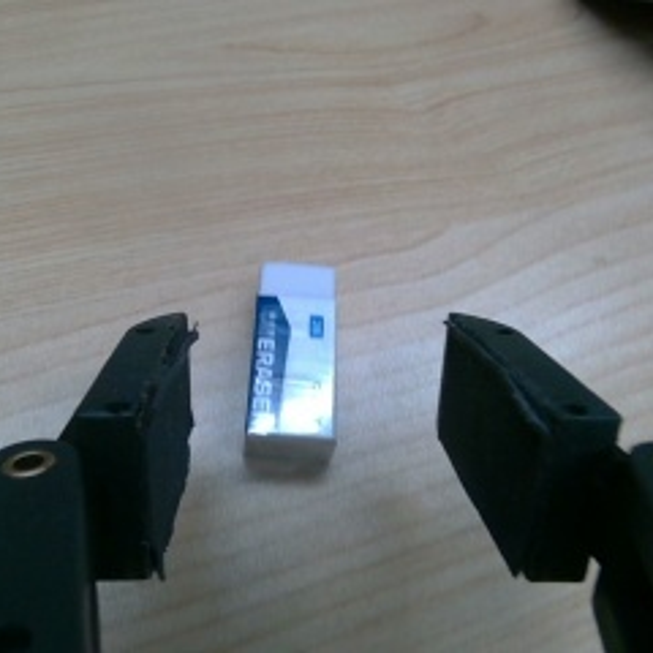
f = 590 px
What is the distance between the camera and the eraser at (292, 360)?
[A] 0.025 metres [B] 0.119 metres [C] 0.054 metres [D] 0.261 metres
B
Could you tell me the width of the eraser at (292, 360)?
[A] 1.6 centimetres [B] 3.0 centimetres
A
